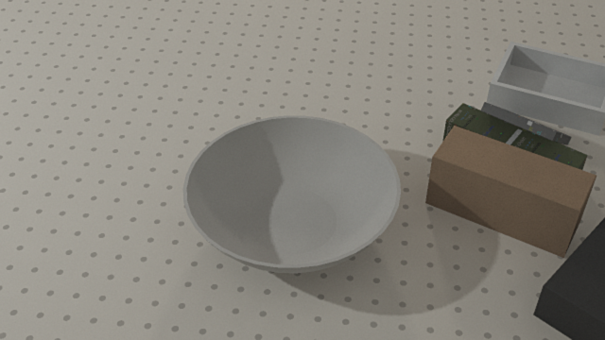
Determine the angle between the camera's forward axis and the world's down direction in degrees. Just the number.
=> 47
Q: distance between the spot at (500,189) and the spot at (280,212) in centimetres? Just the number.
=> 18
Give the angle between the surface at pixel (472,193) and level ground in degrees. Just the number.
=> 90
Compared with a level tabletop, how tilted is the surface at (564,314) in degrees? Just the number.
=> 90
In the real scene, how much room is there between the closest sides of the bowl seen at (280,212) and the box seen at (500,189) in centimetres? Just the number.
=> 3
